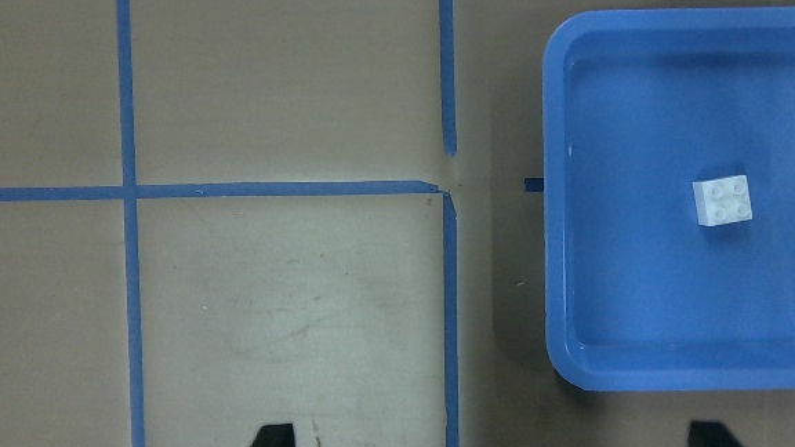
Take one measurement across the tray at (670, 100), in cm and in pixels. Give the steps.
Actual size: about 26.3 cm
Edge pixels: (713, 10), (713, 388)
Size in the image = 388 - 10 = 378 px
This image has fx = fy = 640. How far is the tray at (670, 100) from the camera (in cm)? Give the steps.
Distance from the camera = focal length * actual size / size in the image = 640 * 26.3 / 378 = 44.5 cm
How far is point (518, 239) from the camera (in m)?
0.481
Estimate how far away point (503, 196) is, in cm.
48.0
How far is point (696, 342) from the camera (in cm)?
48.0
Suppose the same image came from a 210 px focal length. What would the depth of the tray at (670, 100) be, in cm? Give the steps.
Distance from the camera = focal length * actual size / size in the image = 210 * 26.3 / 378 = 14.6 cm
